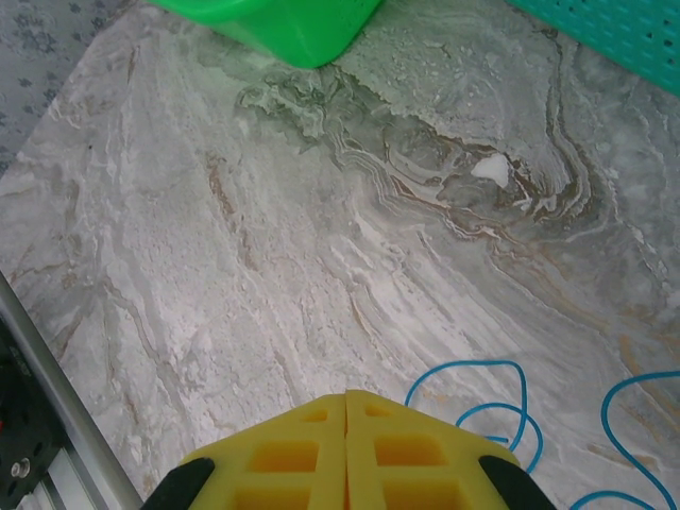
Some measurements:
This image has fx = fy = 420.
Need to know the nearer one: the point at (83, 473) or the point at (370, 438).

The point at (370, 438).

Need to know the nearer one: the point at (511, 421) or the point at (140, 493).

The point at (511, 421).

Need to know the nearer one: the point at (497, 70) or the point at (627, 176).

The point at (627, 176).

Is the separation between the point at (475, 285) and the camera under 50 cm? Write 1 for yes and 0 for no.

1

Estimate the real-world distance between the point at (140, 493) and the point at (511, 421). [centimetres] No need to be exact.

24 cm.

